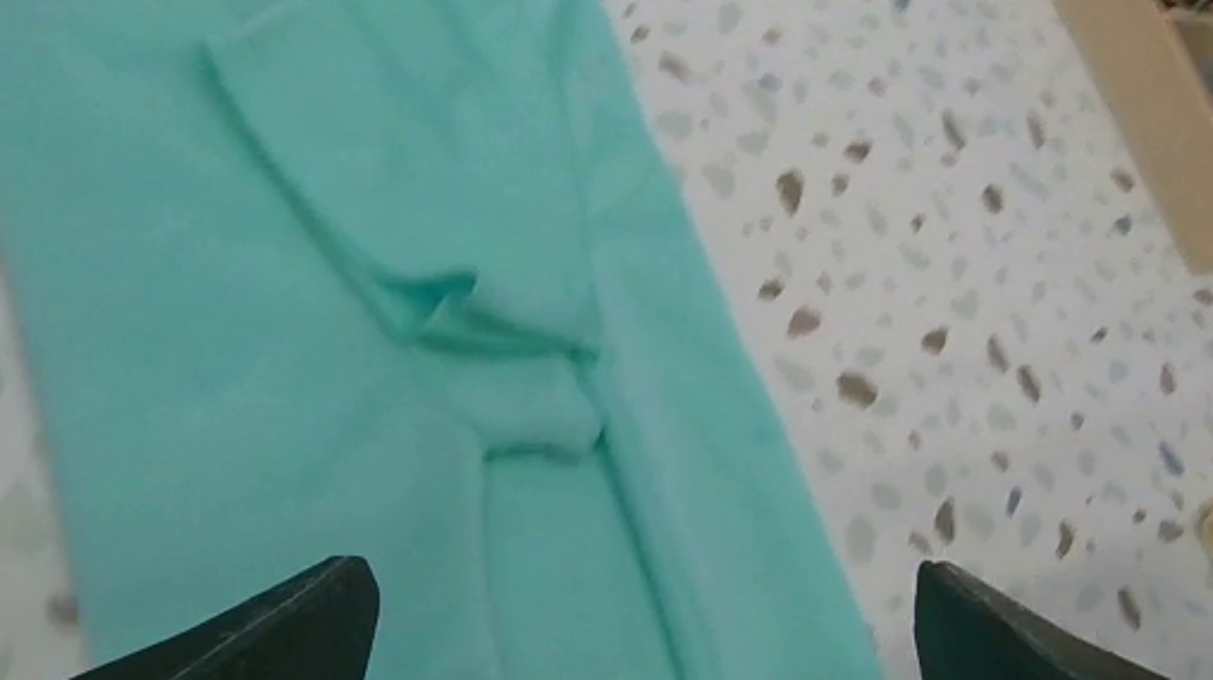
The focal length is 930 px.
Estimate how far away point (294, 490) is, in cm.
28.9
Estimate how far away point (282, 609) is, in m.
0.116
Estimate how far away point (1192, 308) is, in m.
0.569
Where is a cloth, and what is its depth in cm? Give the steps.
Position in the image: (368, 292)
Opposite edges: (80, 586), (724, 311)
Size in pixels = √((724 − 80)² + (586 − 311)²) = 700 px
Actual size ≈ 24.3 cm
Depth = focal length × actual size / size in pixels = 930 × 24.3 / 700 = 32.3 cm
